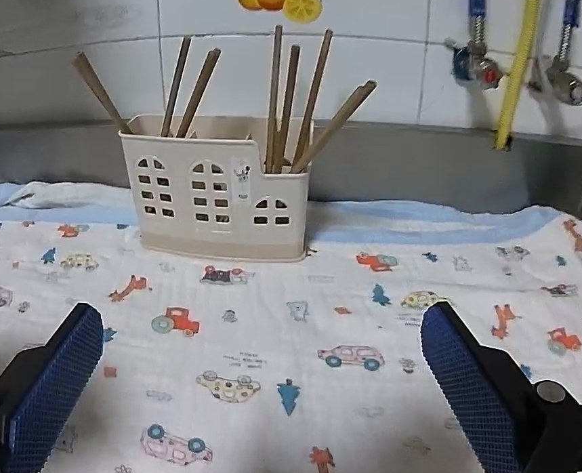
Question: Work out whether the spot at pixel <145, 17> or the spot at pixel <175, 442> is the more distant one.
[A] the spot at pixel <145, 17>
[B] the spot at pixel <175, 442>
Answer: [A]

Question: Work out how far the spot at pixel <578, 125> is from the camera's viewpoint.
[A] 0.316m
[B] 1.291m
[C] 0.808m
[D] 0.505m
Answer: [D]

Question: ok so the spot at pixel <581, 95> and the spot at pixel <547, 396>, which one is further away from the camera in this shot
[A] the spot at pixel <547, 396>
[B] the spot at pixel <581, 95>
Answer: [B]

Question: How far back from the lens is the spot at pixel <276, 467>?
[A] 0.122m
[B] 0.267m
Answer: [B]

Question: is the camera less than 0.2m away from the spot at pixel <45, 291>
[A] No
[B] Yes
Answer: [A]

